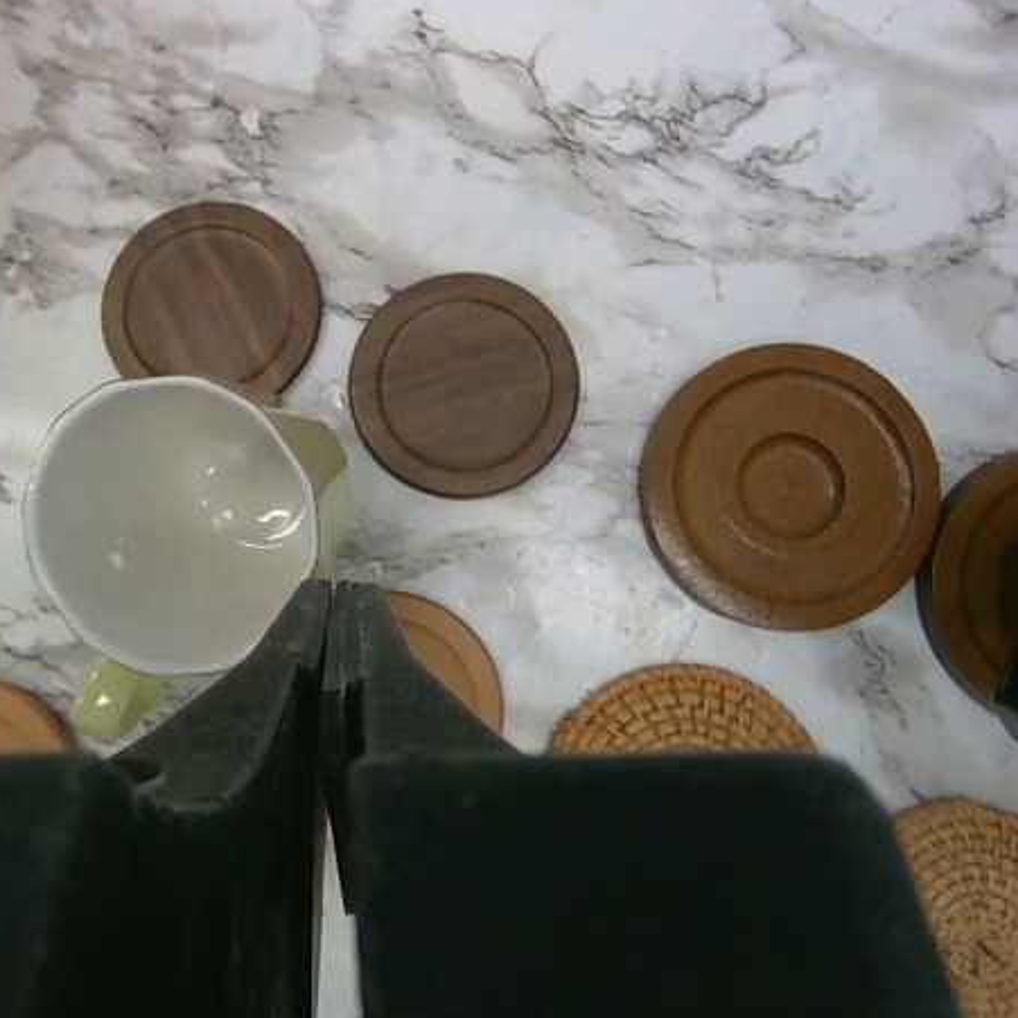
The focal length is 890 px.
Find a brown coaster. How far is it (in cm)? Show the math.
Position in the image: (791, 470)
Edges: (642, 487), (937, 487)
Apparent size = 937 - 642 = 295 px
Real size ≈ 10.9 cm
Depth = focal length * real size / apparent size = 890 * 10.9 / 295 = 32.9 cm
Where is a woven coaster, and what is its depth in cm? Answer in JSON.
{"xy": [1007, 890], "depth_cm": 32.0}
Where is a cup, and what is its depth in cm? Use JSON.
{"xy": [183, 504], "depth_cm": 24.4}
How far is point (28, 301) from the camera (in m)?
0.370
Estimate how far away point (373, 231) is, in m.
0.364
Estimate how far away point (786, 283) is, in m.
0.351
